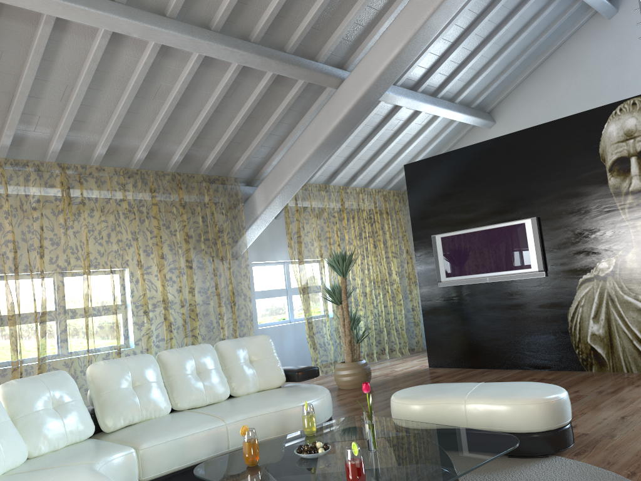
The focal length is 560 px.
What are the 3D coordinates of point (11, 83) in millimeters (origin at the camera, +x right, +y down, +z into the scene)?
(-2503, -1270, 4497)

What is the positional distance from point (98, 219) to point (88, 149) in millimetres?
5599

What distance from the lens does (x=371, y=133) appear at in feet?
24.3

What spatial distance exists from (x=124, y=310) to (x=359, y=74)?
23.2 feet

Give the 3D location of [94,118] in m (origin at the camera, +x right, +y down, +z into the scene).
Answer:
(-2.10, -1.14, 5.18)

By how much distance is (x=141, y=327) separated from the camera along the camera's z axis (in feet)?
33.0

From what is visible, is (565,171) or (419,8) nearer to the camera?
(419,8)

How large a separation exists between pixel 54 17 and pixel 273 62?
1856mm

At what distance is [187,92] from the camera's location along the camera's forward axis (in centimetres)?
538

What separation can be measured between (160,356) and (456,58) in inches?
199

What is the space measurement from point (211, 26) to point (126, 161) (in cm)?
184

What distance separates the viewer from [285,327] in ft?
26.4

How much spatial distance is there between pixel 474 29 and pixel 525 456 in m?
4.85

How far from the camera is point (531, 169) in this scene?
6.00 m

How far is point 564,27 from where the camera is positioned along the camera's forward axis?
7.18m

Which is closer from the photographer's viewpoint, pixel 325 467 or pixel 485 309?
pixel 325 467

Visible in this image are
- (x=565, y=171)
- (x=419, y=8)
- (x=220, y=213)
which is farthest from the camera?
(x=220, y=213)

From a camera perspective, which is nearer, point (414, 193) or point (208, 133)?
point (208, 133)

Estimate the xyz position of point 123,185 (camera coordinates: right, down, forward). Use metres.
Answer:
(-5.54, -1.54, 15.58)

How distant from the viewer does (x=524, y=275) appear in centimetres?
603

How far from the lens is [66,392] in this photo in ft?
10.5

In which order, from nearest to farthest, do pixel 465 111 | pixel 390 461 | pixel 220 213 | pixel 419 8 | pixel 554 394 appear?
1. pixel 390 461
2. pixel 554 394
3. pixel 419 8
4. pixel 465 111
5. pixel 220 213

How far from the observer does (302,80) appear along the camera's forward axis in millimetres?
5538
